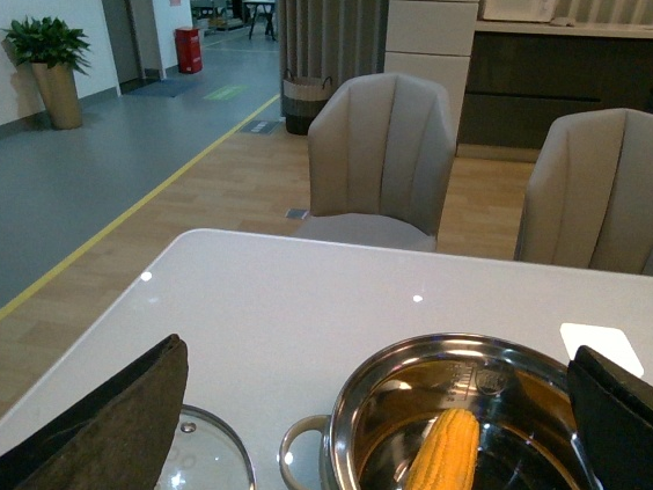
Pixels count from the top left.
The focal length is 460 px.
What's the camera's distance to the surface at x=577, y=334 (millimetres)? From the lens, the surface at x=577, y=334 is about 650 mm away.
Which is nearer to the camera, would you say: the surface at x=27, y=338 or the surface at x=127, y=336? Looking at the surface at x=27, y=338 and the surface at x=127, y=336, what sits nearer the lens is the surface at x=127, y=336.
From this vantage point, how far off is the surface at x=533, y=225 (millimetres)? The estimated depth of the surface at x=533, y=225 from the camera is 1144 mm.
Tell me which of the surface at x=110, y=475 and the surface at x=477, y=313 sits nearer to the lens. Of the surface at x=110, y=475 and the surface at x=477, y=313, the camera is closer to the surface at x=110, y=475.
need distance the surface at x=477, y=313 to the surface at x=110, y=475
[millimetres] Between the surface at x=477, y=313 and the surface at x=110, y=475, the distance is 674 mm.
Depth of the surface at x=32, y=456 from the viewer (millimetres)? Seen from the camera, the surface at x=32, y=456 lies at a depth of 64 mm.
